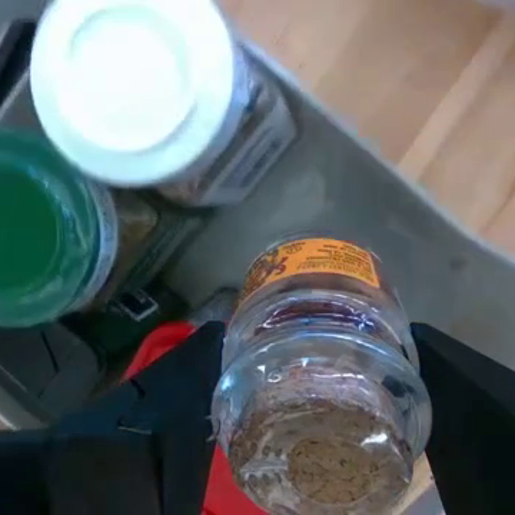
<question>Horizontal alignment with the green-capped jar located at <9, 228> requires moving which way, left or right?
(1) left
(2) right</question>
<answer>1</answer>
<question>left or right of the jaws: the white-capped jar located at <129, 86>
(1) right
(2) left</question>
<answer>2</answer>
